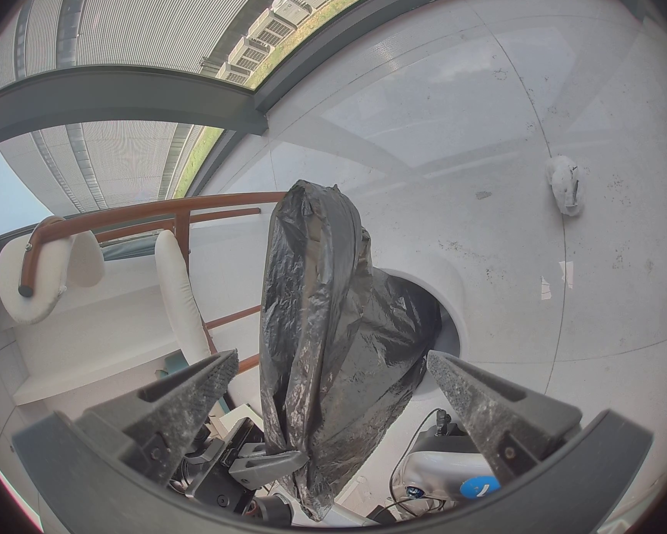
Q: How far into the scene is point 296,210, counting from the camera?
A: 10.4 cm
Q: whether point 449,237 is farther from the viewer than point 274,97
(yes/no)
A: no
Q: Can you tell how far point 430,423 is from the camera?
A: 51.9 cm
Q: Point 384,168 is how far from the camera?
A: 44.8 cm
